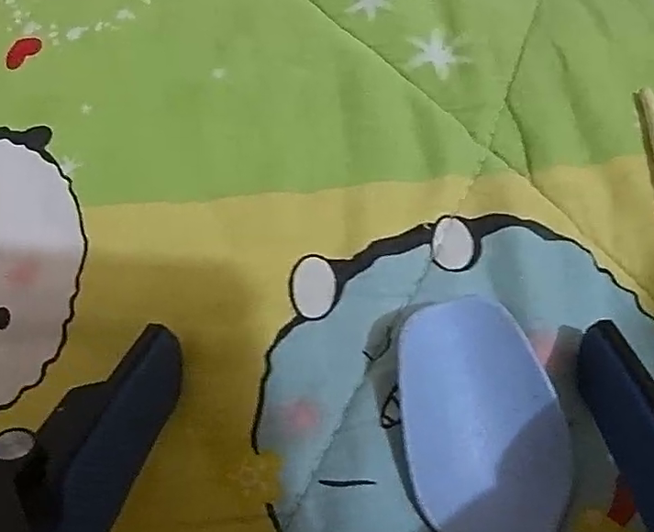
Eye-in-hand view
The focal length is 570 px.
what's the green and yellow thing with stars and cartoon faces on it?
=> it's a quilted fabric, like a quilt or bedspread, with a cartoon print.
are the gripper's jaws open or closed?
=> the jaws are open, with a gap between them.
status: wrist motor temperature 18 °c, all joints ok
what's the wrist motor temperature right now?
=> 18 °c
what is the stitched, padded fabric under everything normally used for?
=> it's normally used as bedding, to keep someone warm or cover a bed.
Give me the range from the camera to the spot at column 479, row 424. I need it in centimetres.
=> 10.9 cm.
Estimate how far from the lens the colourful cartoon quilt at column 194, row 75 is. I need it in centimetres.
=> 15.9 cm.
